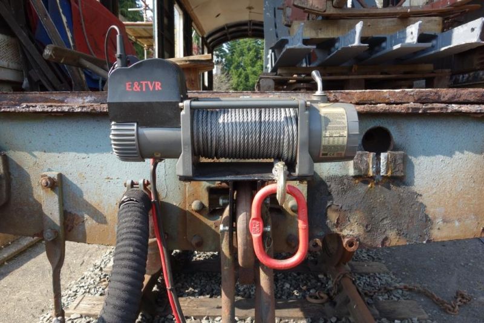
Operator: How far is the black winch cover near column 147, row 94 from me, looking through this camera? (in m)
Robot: Its depth is about 1.048 m.
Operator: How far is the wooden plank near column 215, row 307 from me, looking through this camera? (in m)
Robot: Its depth is about 1.680 m.
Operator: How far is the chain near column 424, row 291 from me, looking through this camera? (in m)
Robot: Its depth is about 1.891 m.
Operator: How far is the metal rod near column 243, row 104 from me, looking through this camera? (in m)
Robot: Its depth is about 1.011 m.
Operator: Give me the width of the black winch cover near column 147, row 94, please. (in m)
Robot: Somewhere near 0.164 m.
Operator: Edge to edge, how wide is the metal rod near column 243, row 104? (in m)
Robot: Something like 0.014 m.
